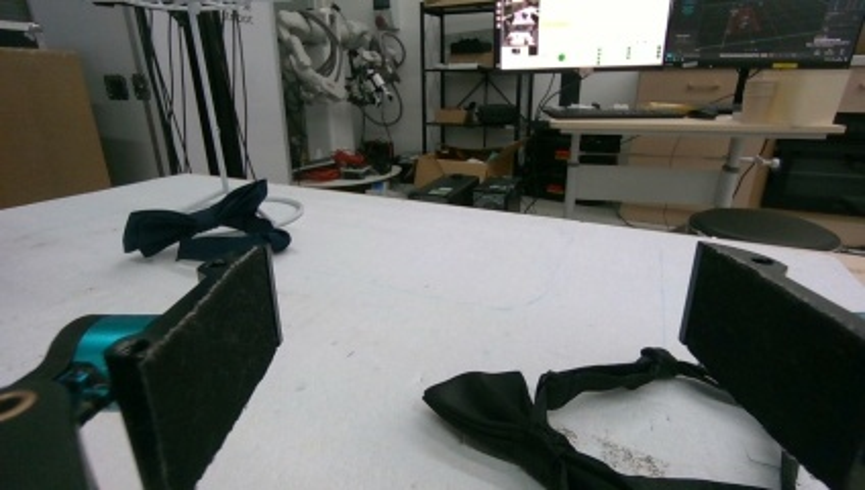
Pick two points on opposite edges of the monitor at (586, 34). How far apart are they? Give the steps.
Actual span: about 57.5 cm
Edges: (498, 34), (664, 34)
Span in pixels = 664 - 498 = 166 px
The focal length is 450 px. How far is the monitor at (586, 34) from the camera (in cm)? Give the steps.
Distance = focal length * actual span / span in pixels = 450 * 57.5 / 166 = 155.9 cm
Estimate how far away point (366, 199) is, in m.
0.521
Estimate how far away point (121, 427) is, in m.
0.182
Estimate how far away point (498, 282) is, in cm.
30.9
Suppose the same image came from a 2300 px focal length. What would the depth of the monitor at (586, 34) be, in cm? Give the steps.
Distance = focal length * actual span / span in pixels = 2300 * 57.5 / 166 = 796.7 cm
